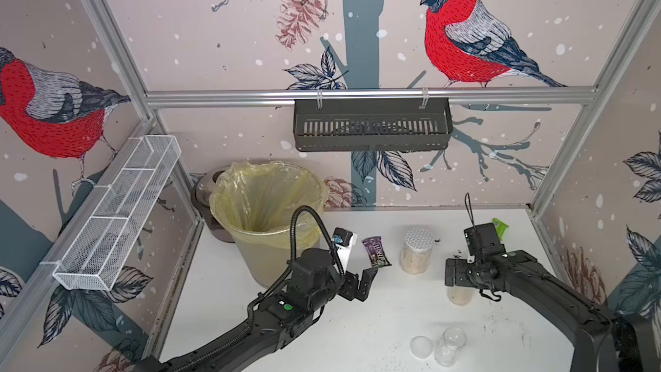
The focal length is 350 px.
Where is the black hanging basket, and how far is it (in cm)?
(335, 127), 108.4 cm
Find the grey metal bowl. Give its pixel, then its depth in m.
(200, 193), 1.053 m
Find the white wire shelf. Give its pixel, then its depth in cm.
(145, 163), 92.1 cm
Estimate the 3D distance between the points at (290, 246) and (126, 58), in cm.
67.3
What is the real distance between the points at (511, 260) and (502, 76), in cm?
55.4
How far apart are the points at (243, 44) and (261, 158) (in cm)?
34.0
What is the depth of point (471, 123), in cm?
104.1
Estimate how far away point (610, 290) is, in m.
0.907
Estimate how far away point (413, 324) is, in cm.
96.5
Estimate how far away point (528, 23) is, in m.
0.842
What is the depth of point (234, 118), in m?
1.022
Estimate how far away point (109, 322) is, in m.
0.843
